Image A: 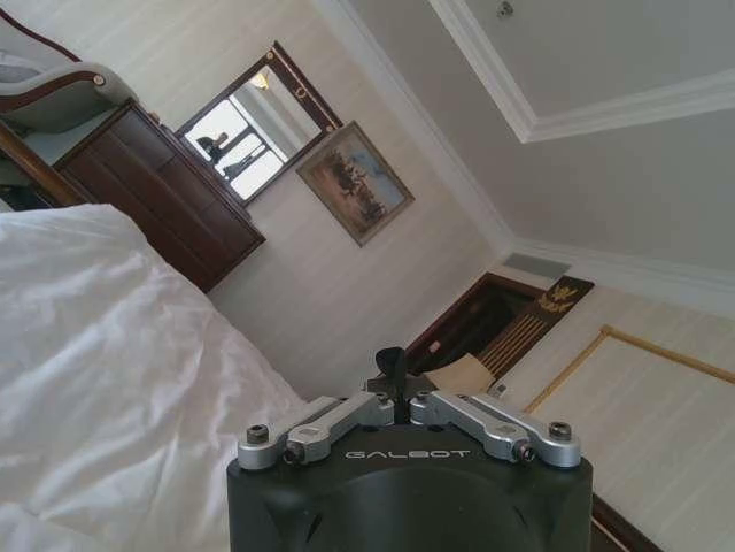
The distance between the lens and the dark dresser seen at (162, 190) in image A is 9.0ft.
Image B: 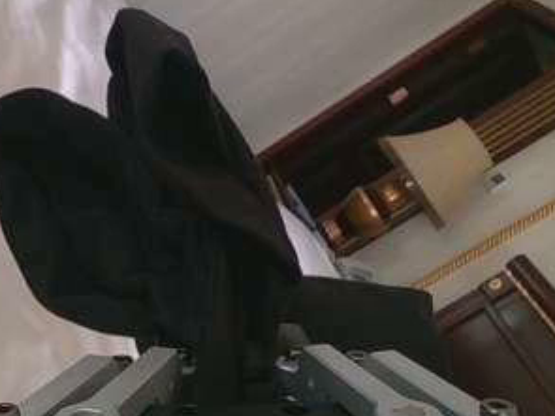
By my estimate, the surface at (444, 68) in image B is 13.2ft from the camera.
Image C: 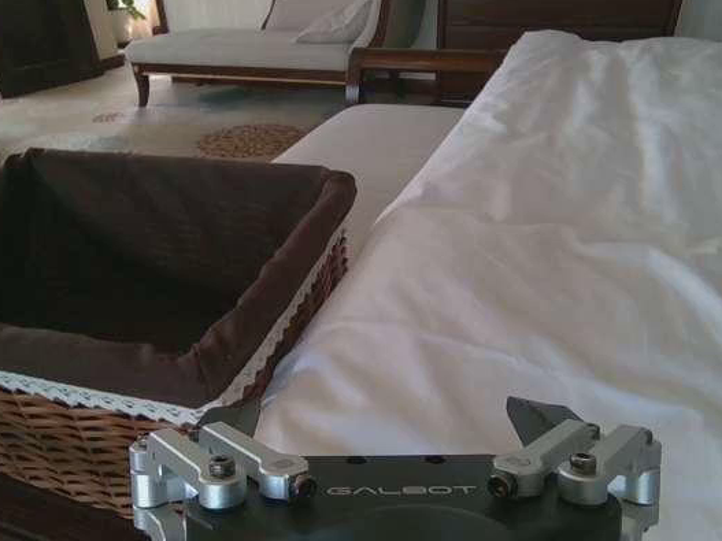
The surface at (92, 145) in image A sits 8.5ft from the camera.
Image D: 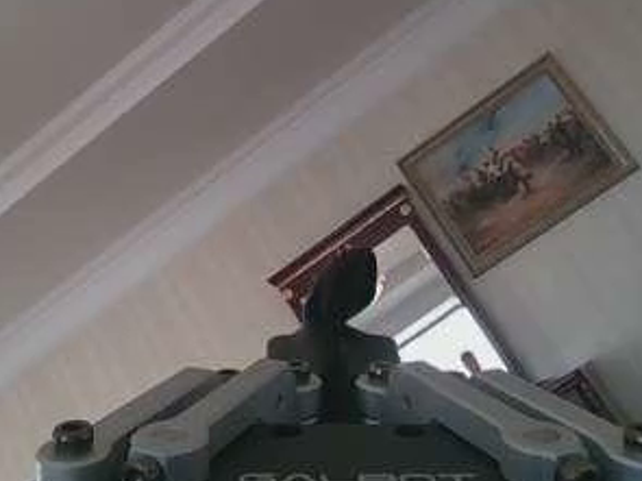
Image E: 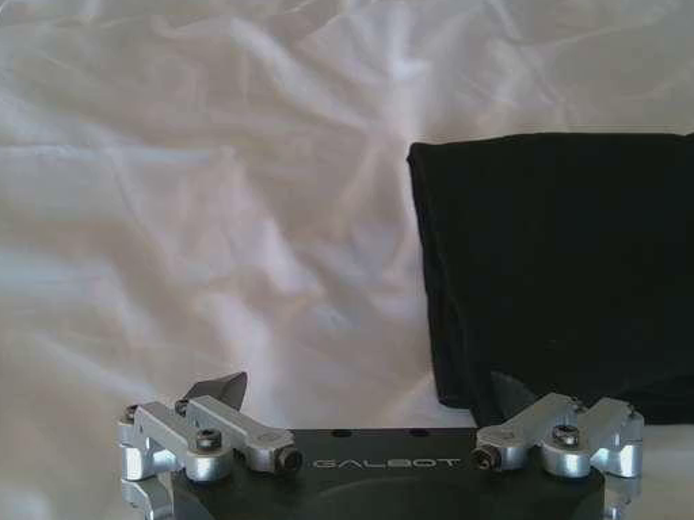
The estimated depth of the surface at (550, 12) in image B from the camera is 12.1ft.
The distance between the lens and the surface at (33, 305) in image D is 13.4ft.
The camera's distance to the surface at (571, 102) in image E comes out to 1.2ft.
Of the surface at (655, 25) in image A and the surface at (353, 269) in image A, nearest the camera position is the surface at (655, 25) in image A.
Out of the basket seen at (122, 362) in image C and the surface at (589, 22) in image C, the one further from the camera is the surface at (589, 22) in image C.
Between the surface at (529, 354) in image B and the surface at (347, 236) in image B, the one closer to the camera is the surface at (529, 354) in image B.
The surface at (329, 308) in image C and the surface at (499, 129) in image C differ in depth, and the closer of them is the surface at (329, 308) in image C.
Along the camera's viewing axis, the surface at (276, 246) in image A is 11.3ft out.
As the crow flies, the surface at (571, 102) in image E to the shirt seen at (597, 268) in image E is 0.5ft.
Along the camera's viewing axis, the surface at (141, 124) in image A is 8.6ft out.
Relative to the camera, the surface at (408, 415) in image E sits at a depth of 0.7ft.
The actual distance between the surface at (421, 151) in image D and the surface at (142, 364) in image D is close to 5.3ft.
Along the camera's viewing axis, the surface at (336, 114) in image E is 1.2ft out.
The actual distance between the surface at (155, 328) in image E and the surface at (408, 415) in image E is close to 0.4ft.
